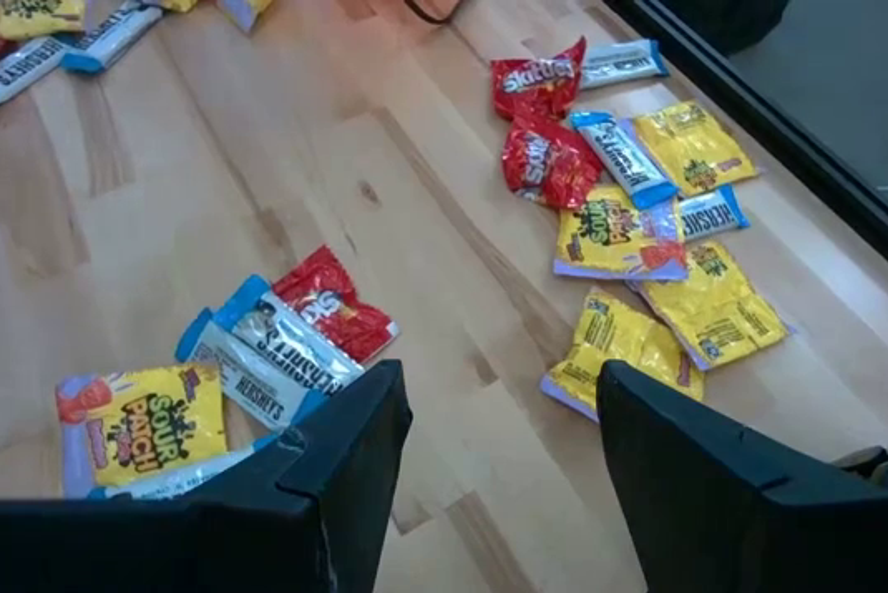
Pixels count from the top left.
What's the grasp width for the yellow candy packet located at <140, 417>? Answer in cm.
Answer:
roughly 5.5cm
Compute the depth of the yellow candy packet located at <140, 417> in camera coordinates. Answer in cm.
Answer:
27.8cm or so.
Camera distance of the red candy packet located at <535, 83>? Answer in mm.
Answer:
400mm or so.
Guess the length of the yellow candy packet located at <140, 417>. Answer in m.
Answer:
around 0.079m
